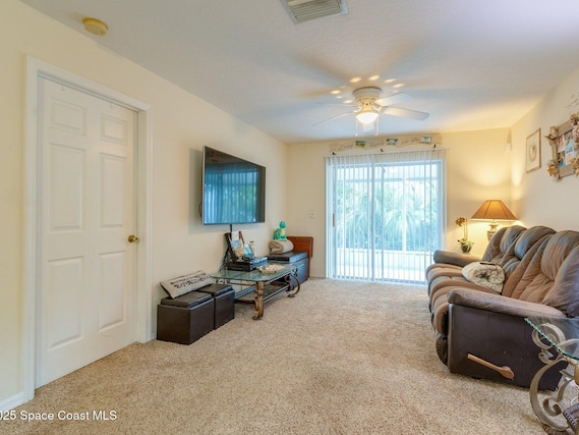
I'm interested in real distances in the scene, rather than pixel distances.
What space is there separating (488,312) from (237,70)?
270 cm

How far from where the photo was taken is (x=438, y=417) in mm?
1517

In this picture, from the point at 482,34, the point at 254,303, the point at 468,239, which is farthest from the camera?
the point at 468,239

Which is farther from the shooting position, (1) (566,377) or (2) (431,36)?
(2) (431,36)

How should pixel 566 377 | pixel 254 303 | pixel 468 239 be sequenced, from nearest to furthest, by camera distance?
pixel 566 377, pixel 254 303, pixel 468 239

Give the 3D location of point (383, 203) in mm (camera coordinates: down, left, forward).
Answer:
(-234, -1553, 4538)

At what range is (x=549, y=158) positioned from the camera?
2687mm

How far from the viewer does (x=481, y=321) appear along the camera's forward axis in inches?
69.4

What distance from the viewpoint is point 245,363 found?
2.14 metres

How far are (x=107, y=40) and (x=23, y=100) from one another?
745 millimetres

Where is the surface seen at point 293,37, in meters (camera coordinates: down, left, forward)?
(-1.28, -0.04, 2.00)

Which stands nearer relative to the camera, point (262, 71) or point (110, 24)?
point (110, 24)

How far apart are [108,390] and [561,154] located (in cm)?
410

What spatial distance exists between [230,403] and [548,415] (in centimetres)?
176

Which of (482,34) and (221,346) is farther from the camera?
(221,346)

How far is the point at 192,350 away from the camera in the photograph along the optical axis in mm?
2346

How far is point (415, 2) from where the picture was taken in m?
1.62

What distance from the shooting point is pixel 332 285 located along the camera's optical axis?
173 inches

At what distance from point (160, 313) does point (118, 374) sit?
58 centimetres

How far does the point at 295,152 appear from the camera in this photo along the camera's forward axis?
5.17 m

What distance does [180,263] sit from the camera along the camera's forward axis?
294 cm

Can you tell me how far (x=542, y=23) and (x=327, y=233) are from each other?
3656 millimetres

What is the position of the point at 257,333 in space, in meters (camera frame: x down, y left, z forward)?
(1.10, 0.29, 2.67)
